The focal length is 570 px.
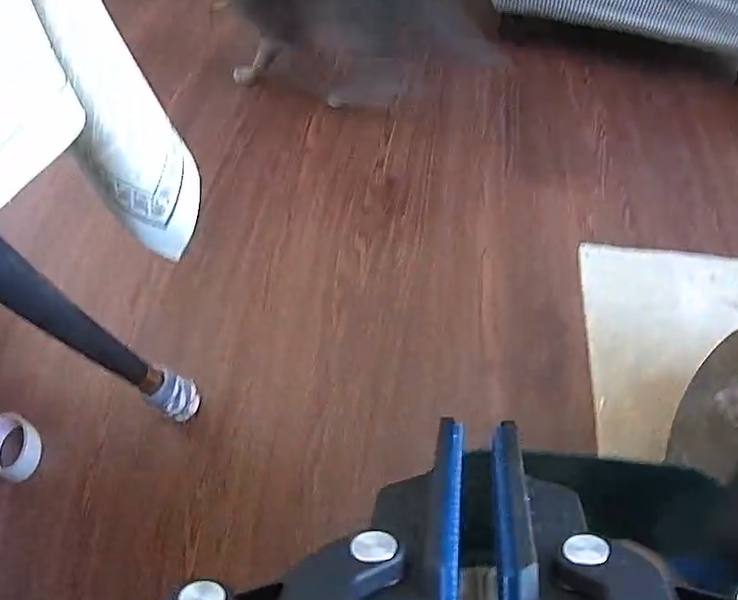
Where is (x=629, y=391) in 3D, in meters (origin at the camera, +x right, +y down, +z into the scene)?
(0.309, 0.112, 0.619)

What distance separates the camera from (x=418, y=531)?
0.091m

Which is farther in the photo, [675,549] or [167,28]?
[167,28]

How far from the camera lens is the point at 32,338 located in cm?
73.0

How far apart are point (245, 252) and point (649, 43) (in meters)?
0.986

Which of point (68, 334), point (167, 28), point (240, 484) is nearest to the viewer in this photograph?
point (68, 334)

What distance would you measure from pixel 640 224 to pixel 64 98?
0.765 m

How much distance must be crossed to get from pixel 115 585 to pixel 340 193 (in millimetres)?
616

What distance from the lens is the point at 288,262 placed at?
2.520 feet

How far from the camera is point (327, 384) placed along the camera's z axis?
26.11 inches

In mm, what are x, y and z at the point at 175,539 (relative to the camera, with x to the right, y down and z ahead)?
(-226, 262, 567)

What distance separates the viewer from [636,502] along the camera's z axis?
0.345 m

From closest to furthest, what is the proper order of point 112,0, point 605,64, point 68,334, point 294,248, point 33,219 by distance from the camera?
point 68,334 → point 294,248 → point 33,219 → point 605,64 → point 112,0

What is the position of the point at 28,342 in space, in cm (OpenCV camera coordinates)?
(-50.8, 6.2, 72.5)

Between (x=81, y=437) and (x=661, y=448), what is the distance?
27.85 inches

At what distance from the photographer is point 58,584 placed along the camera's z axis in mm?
536

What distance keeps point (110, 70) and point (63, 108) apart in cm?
5.0

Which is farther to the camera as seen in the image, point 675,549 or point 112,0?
point 112,0

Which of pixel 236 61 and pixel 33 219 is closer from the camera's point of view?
pixel 33 219

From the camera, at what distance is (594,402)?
618 mm

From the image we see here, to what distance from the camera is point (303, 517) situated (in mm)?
575

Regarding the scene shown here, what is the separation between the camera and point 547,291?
2.339 ft

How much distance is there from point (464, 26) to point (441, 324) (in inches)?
29.33
